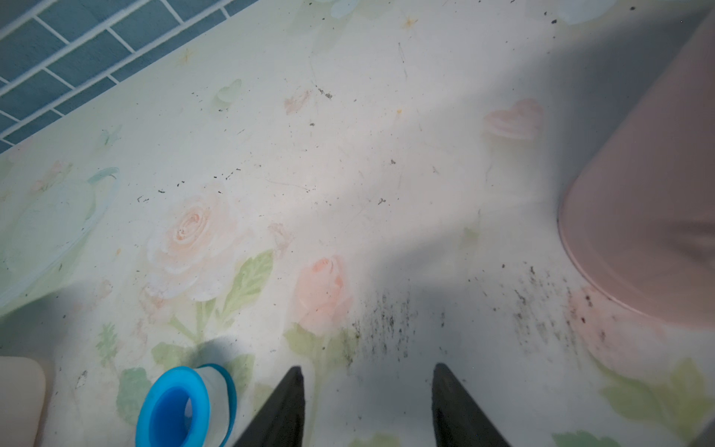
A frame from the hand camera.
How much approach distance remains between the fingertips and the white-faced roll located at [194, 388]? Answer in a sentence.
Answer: The forward offset of the white-faced roll located at [194, 388] from the gripper's fingertips along the tool axis is 34 mm.
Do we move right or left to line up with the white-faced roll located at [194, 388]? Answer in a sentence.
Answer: Relative to my fingers, the white-faced roll located at [194, 388] is on my left.
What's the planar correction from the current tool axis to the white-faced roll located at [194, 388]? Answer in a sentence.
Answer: In the tool frame, pointing the fingers straight at the white-faced roll located at [194, 388] calls for a shift of 103 mm to the left and 62 mm down.
